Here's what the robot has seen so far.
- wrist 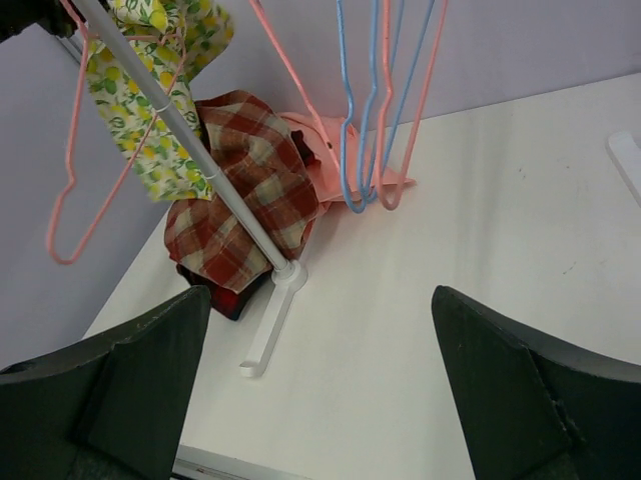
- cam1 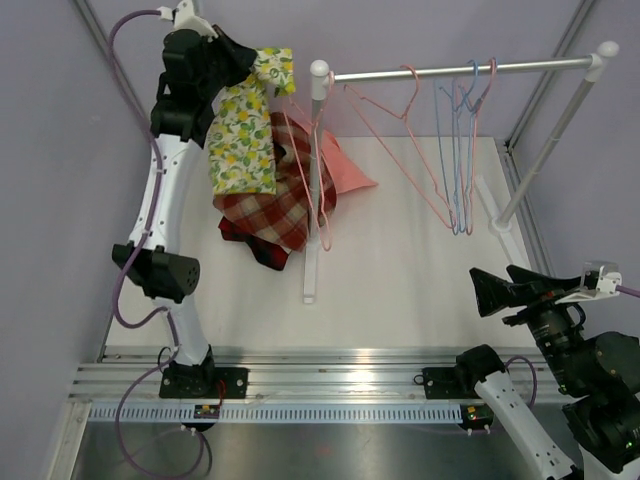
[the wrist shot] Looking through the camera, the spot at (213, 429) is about 56 centimetres away.
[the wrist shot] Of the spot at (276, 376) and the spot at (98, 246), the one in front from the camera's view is the spot at (276, 376).
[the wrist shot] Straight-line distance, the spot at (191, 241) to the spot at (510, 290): 49 centimetres.
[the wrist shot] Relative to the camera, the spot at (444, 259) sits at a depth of 58 centimetres.
